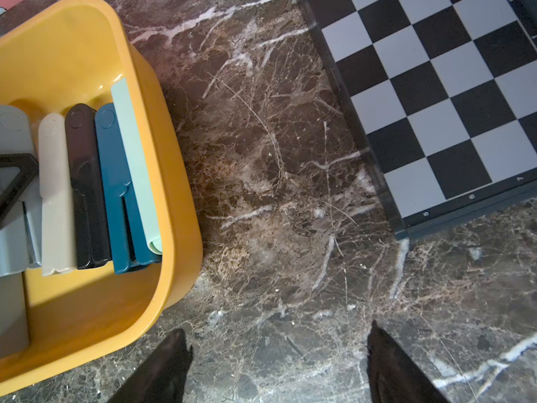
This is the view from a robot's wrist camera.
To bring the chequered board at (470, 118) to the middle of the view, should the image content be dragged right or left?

Left.

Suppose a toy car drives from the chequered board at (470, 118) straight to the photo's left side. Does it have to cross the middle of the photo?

Yes.

